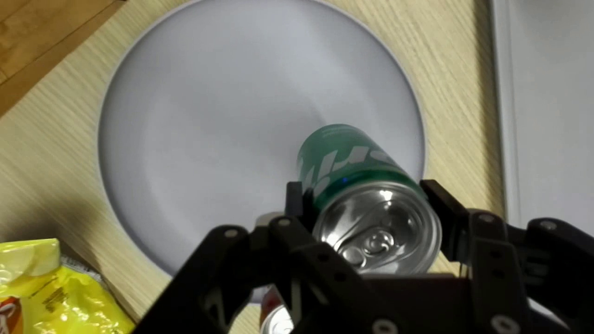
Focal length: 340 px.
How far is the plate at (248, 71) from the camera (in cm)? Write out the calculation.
Real size ≈ 25.5 cm
Opposite edges: (100, 170), (393, 56)
Size in the image = √((393 - 100)² + (170 - 56)²) = 314 px
Depth = focal length · real size / size in the image = 340 · 25.5 / 314 = 27.6 cm
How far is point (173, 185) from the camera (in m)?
0.29
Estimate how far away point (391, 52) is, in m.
0.26
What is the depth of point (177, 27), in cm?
25.6
